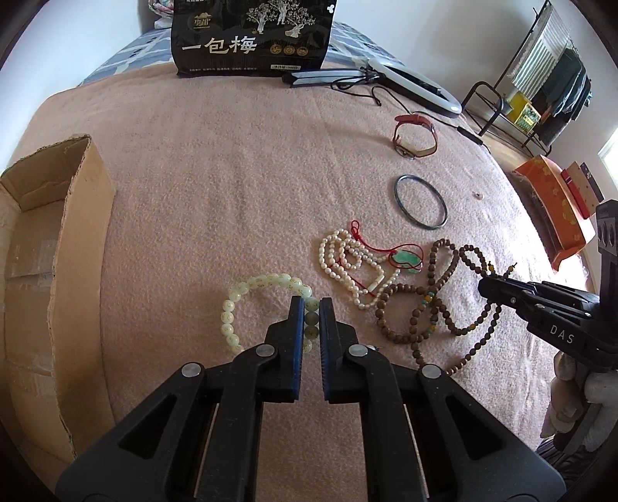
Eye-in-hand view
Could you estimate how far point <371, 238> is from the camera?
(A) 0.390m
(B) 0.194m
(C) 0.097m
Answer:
B
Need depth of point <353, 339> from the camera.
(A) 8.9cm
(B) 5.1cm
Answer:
A
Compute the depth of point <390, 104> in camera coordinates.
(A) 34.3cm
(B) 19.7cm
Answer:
A
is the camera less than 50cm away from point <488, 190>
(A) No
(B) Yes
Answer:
B
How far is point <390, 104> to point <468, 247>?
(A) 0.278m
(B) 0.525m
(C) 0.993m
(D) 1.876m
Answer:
A
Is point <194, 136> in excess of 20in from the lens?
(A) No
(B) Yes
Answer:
A
